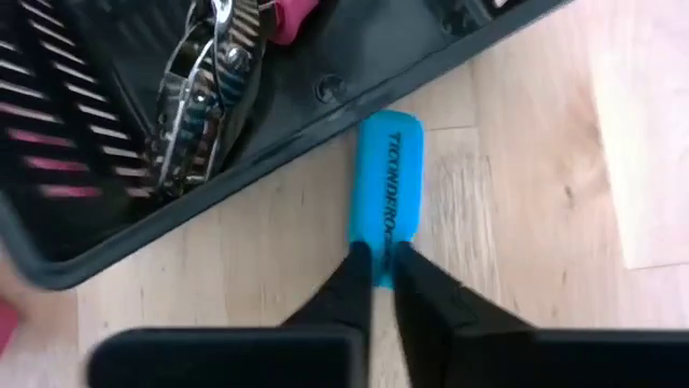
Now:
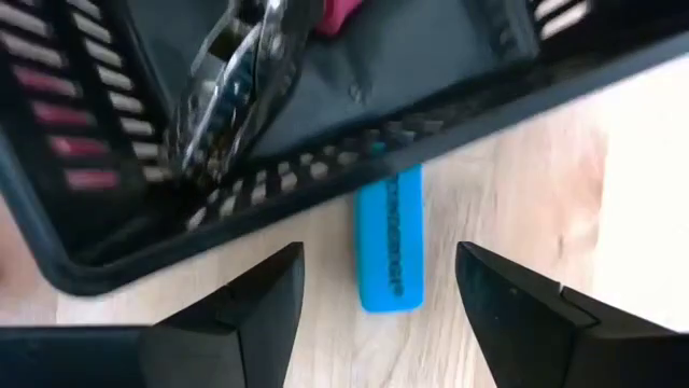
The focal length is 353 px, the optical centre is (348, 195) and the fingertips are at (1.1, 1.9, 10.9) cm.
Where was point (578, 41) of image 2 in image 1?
out of view
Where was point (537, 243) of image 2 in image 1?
[543, 197]
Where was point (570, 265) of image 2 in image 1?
[585, 213]
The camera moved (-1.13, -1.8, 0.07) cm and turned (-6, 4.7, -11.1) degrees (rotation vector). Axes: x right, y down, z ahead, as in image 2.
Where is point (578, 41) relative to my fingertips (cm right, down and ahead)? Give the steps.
In image 1: out of view, so can't triangulate
Estimated depth ≈ 10.7 cm
Right of the camera = (x − centre x) × depth ÷ focal length = (578 − 348) × 10.7 ÷ 353 = 7.0 cm
Down from the camera = (y − centre y) × depth ÷ focal length = (41 − 195) × 10.7 ÷ 353 = -4.7 cm
Offset = (right, down, depth) − fingertips = (7.0, -4.7, 10.7) − (1.1, 1.9, 10.9) = (5.9, -6.6, -0.2) cm
Between the fingers? no
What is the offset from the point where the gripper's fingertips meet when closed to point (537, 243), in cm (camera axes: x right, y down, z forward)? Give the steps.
In image 1: (543, 197)
Lens distortion: small
Corrected for the turn = (543, 197) rotated by (6, -4.7, 11.1) degrees = (506, 194)
Disparity in y = 194 − 243 = -49 px
Pixels from centre = 194 − 195 = -1 px
Depth = (focal length × move down − pixels from centre × move ahead) ÷ disparity = (353 × (-1.8) − (-1) × 0.07) ÷ (-49) = (-635.4 − (-0.07)) ÷ (-49) = -635.33 ÷ (-49) = 13.0 cm
Right of the camera = (x − centre x) × depth ÷ focal length = (537 − 348) × 13.0 ÷ 353 = 7.0 cm
Down from the camera = (y − centre y) × depth ÷ focal length = (243 − 195) × 13.0 ÷ 353 = 1.8 cm
Offset = (right, down, depth) − fingertips = (7.0, 1.8, 13.0) − (1.1, 1.9, 10.9) = (5.9, -0.1, 2.1) cm
Between the fingers? no
